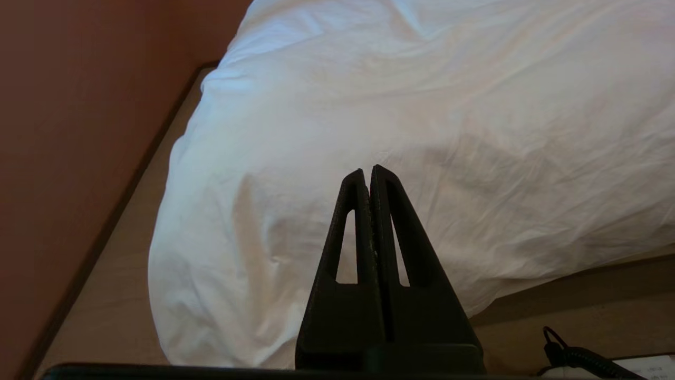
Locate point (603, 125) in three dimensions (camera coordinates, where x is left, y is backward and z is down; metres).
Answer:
(-0.283, -0.366, -0.072)

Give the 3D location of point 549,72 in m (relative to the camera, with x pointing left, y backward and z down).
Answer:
(-0.251, -0.410, -0.144)

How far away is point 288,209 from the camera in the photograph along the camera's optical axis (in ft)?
1.296

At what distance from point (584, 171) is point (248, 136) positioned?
1.273 ft

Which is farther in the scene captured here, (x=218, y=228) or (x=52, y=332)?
(x=52, y=332)

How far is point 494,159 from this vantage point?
37.1 cm

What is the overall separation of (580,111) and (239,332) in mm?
457

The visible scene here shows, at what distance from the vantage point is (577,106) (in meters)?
0.374

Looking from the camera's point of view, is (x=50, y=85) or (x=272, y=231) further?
(x=50, y=85)

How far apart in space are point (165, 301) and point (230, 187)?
0.631ft

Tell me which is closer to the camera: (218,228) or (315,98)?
(218,228)

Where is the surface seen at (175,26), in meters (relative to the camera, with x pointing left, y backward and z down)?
(1.029, -2.163, -1.049)

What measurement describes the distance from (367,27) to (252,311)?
0.527 meters

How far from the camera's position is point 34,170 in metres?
1.027

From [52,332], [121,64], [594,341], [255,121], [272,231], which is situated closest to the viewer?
[272,231]

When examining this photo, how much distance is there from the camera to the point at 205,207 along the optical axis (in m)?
0.429

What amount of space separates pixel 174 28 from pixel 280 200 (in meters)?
2.241

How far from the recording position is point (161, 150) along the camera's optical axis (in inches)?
65.09

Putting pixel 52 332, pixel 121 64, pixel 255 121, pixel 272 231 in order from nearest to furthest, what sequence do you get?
1. pixel 272 231
2. pixel 255 121
3. pixel 52 332
4. pixel 121 64

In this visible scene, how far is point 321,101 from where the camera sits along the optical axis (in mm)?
459

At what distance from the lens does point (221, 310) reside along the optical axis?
41.2 cm

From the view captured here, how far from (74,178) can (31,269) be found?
335 mm

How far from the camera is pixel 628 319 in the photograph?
75.5cm
